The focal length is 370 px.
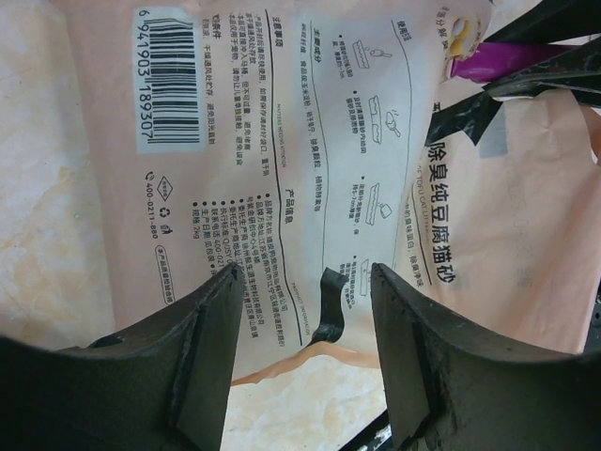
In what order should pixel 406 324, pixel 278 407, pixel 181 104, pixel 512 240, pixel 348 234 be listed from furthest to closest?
pixel 278 407, pixel 512 240, pixel 348 234, pixel 181 104, pixel 406 324

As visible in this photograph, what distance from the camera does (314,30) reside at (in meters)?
0.19

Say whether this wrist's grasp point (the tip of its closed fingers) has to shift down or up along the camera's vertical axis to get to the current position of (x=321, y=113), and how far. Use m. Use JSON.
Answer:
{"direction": "up", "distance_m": 0.077}

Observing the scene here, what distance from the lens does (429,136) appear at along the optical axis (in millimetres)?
234

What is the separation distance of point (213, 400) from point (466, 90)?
225 millimetres

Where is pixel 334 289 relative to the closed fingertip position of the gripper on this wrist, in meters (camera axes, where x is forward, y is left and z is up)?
(0.056, -0.015, -0.016)

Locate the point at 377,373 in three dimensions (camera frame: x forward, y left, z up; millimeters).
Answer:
(296, -58, -119)

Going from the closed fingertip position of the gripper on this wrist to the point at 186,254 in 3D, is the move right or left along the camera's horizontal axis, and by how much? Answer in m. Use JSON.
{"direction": "left", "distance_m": 0.057}

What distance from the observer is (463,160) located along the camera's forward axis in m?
0.24

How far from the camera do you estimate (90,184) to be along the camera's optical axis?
21.5 cm

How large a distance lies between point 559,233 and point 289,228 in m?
0.16

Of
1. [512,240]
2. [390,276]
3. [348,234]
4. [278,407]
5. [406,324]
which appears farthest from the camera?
[278,407]

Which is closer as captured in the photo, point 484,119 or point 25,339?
point 25,339

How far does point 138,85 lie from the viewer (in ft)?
0.56

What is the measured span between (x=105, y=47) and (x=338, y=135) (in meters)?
0.12

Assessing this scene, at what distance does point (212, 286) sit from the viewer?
11.7 centimetres

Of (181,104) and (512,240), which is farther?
(512,240)

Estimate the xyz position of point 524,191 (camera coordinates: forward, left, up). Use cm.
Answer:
(23.6, -14.2, 2.3)

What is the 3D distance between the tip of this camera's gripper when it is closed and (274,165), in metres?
0.06

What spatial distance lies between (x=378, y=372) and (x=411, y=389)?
8.79 inches

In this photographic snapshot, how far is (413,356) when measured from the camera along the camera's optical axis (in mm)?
88

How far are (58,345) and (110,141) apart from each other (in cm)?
12.7

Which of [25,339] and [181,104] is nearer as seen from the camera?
[181,104]

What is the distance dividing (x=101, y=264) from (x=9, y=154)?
77 mm

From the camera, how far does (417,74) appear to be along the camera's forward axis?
19.8 cm

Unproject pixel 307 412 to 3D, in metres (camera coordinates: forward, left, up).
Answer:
(0.274, -0.002, -0.140)

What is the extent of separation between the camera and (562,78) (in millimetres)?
210
